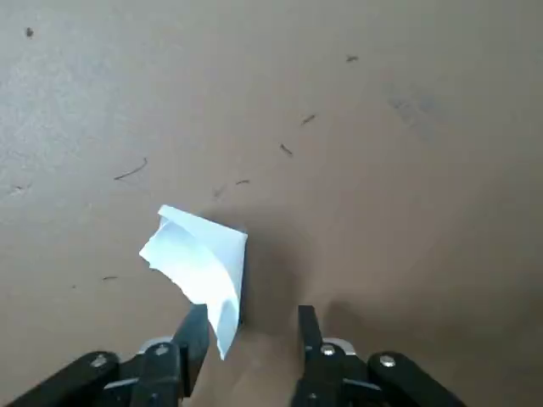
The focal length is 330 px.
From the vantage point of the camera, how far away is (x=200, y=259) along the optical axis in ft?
0.550

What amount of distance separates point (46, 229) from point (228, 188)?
102 millimetres

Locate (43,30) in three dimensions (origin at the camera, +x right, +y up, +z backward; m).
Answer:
(-0.117, 0.089, -0.166)

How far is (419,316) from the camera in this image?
17.5 cm

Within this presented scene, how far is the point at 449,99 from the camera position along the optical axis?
165 millimetres

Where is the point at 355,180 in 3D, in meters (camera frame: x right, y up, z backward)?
(0.043, 0.013, -0.170)

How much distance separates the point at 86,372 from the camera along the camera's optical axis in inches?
3.76

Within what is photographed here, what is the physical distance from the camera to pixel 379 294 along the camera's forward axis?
6.88 inches

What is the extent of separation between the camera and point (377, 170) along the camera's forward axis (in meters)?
0.169

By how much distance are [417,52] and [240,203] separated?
0.117m

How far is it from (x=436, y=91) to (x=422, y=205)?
58 mm

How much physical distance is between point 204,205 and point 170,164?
0.028 metres

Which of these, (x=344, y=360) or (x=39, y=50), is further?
(x=39, y=50)

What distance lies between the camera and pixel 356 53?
0.164 metres

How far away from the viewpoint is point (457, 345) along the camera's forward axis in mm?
176

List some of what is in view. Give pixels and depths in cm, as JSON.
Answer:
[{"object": "paper", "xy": [199, 264], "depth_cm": 16.9}]

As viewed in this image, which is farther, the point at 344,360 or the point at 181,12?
the point at 181,12
